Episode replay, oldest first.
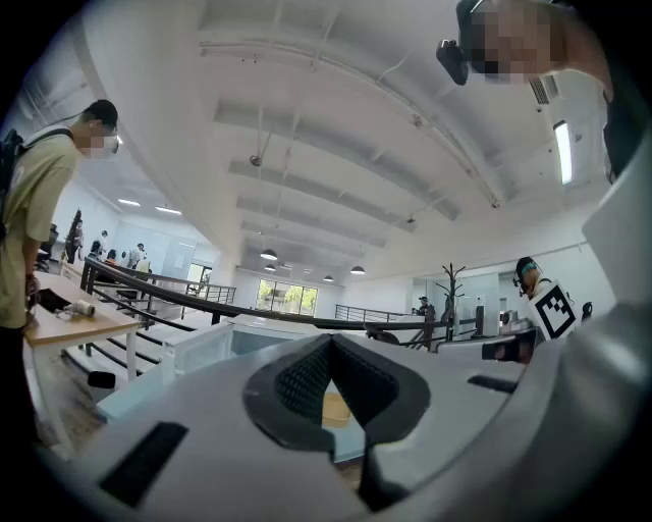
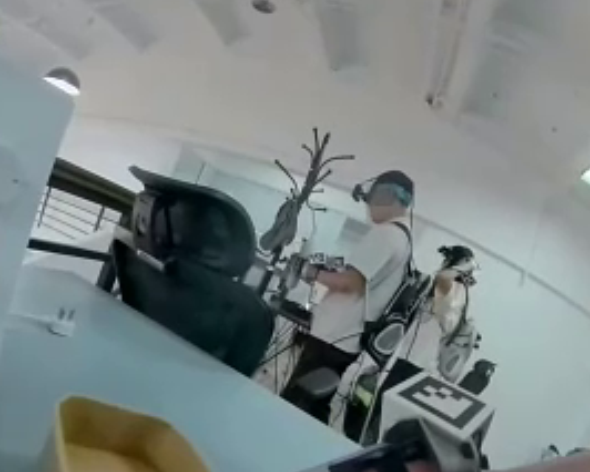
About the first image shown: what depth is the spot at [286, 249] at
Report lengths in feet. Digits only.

20.4

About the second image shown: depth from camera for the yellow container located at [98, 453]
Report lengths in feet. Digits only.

0.6

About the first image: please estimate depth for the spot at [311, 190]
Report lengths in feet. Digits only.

11.7

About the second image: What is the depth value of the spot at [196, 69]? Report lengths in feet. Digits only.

15.4

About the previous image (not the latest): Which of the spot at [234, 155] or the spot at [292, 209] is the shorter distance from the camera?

spot at [234, 155]

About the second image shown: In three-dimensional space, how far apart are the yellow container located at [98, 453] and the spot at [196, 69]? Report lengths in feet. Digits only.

17.5

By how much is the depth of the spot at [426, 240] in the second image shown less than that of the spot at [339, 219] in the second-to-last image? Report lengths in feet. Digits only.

2.1

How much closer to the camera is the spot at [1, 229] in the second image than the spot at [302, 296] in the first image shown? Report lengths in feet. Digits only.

18.5

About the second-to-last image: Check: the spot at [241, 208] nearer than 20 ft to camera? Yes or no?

yes

